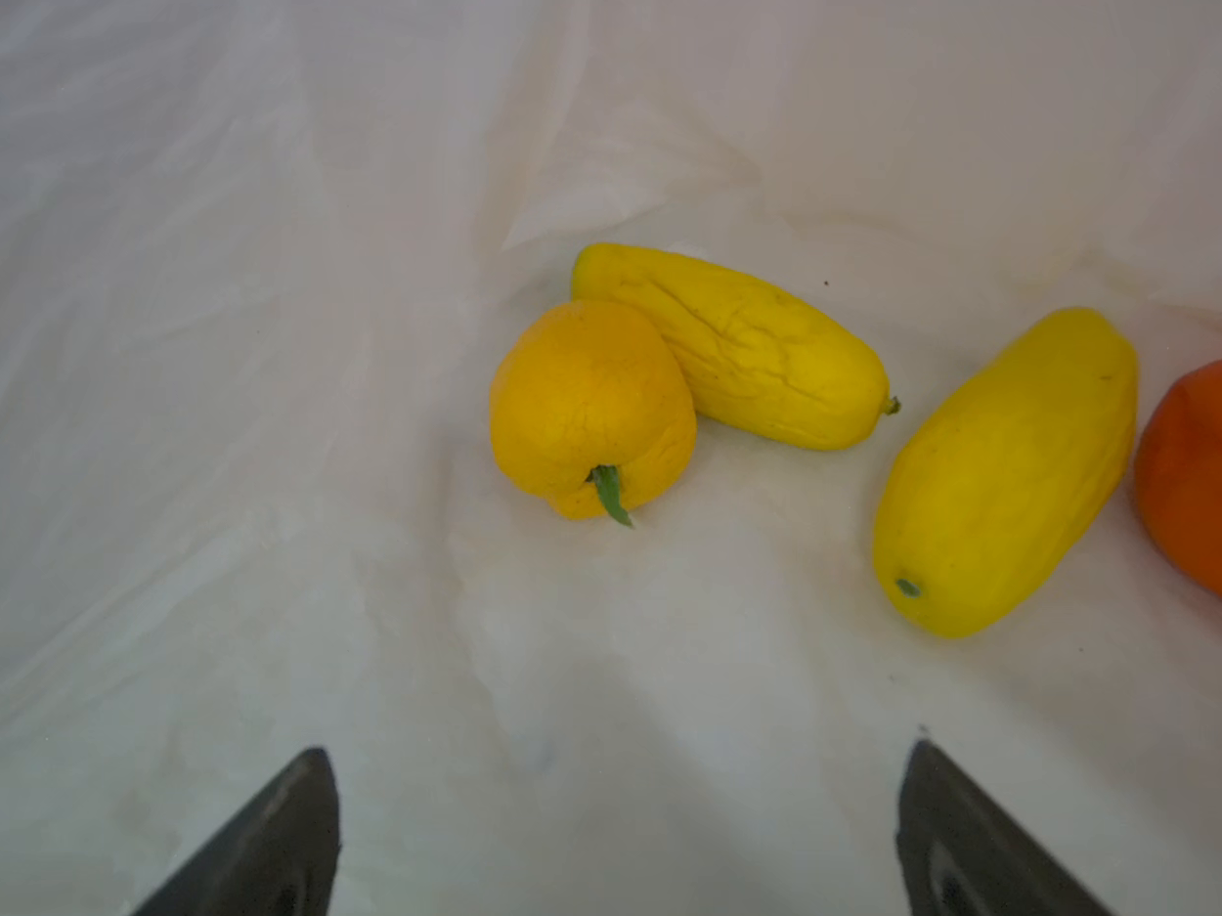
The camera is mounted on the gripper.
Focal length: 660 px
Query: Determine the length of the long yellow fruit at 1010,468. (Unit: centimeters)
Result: roughly 11.6 cm
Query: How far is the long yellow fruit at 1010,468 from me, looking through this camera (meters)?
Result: roughly 0.192 m
